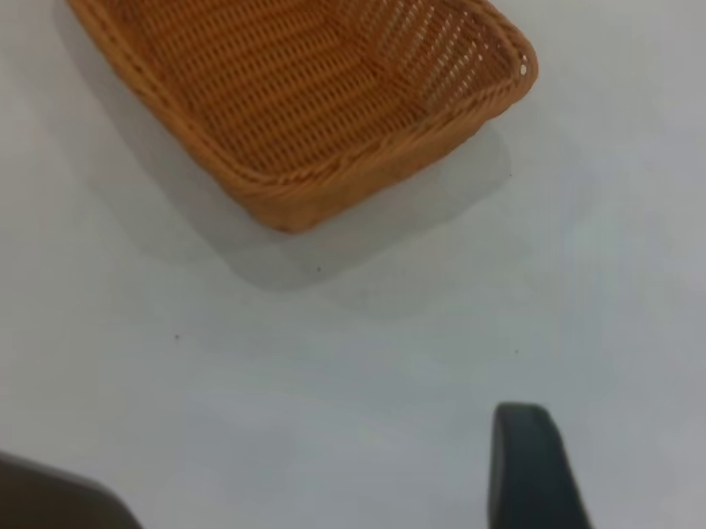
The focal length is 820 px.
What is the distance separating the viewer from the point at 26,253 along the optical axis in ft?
1.563

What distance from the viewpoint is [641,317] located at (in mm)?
489

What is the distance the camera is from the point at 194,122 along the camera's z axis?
1.380 feet

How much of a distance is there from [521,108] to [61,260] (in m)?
0.314

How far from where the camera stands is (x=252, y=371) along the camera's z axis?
0.452 m

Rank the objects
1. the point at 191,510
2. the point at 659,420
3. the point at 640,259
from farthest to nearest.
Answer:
the point at 640,259 > the point at 659,420 > the point at 191,510

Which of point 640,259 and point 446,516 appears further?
point 640,259

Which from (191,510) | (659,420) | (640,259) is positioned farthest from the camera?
(640,259)

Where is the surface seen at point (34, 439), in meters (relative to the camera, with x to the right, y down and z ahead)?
(-0.162, 0.089, 0.424)

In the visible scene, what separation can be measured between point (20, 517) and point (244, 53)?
0.315m

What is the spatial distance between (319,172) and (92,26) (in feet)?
0.528

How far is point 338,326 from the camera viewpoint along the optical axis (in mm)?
470

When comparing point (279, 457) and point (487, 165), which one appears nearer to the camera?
point (279, 457)

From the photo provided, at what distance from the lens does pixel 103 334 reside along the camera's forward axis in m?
0.455

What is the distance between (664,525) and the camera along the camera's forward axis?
1.406ft

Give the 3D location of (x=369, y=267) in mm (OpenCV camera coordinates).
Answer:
(10, 2, 491)

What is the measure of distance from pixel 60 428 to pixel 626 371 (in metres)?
0.310

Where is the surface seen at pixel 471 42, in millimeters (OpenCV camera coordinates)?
(71, -133, 494)

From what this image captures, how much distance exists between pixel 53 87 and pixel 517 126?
0.307 m

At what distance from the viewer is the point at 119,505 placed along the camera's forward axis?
16.19 inches

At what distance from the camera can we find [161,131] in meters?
0.528

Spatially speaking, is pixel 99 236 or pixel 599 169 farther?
pixel 599 169

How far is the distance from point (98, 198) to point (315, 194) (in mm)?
165
